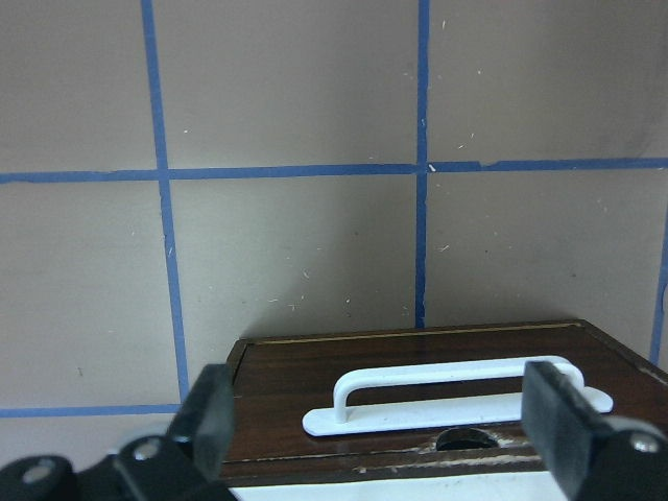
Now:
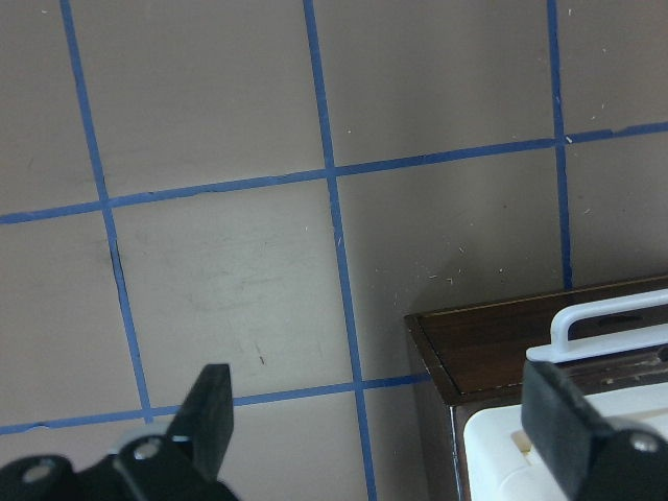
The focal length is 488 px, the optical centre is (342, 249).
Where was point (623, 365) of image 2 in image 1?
[391, 450]
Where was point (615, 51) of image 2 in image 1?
[492, 75]
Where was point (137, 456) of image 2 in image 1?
on the gripper
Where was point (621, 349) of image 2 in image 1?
[399, 427]
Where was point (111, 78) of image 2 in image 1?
out of view
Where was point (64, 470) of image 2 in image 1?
on the gripper
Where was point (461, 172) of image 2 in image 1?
[311, 191]
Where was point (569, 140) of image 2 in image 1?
[432, 168]
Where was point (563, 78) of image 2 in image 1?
[431, 99]
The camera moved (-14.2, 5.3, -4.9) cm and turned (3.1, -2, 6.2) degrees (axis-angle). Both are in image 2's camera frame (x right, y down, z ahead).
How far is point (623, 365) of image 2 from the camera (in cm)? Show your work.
Same point in image 1: (391, 450)
Lens distortion: small
Corrected for the turn = (391, 450) rotated by (-3.1, 2, -6.2) degrees = (433, 475)
Disparity in x = 433 - 623 = -190 px
Pixels from centre = 433 - 342 = 91 px
Depth = (focal length × move right - pixels from centre × move ahead) / disparity = (488 × (-14.2) - 91 × (-4.9)) / (-190) = (-6929.6 - (-445.9)) / (-190) = -6483.7 / (-190) = 34.1 cm
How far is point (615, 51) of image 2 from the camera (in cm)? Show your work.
Same point in image 1: (492, 75)
Lens distortion: small
Corrected for the turn = (492, 75) rotated by (-3.1, 2, -6.2) degrees = (490, 87)
Disparity in x = 490 - 615 = -125 px
Pixels from centre = 490 - 342 = 148 px
Depth = (focal length × move right - pixels from centre × move ahead) / disparity = (488 × (-14.2) - 148 × (-4.9)) / (-125) = (-6929.6 - (-725.2)) / (-125) = -6204.4 / (-125) = 49.6 cm
